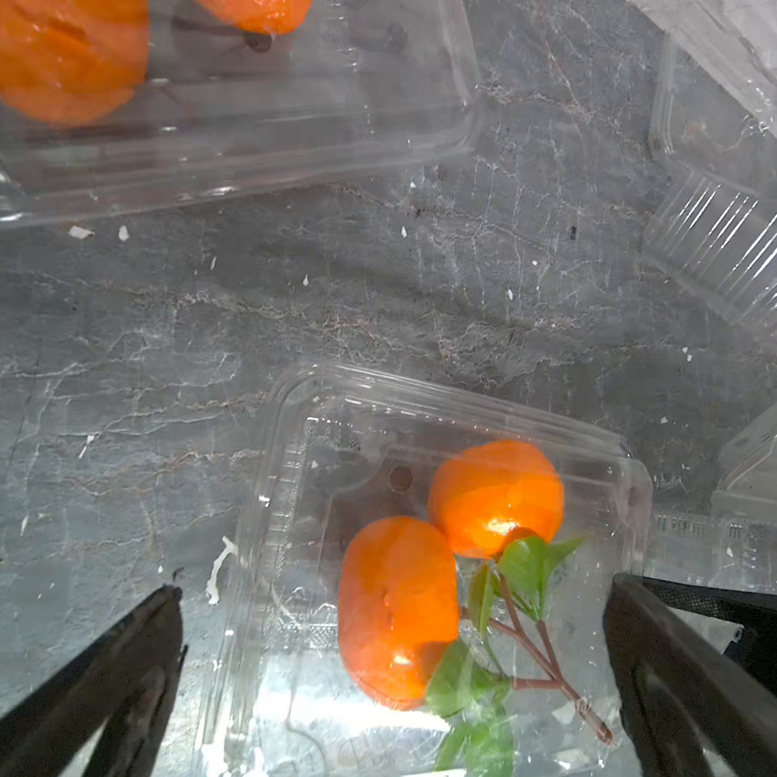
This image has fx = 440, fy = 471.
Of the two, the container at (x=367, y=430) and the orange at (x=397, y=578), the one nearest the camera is the orange.
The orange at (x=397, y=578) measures 0.046m across.
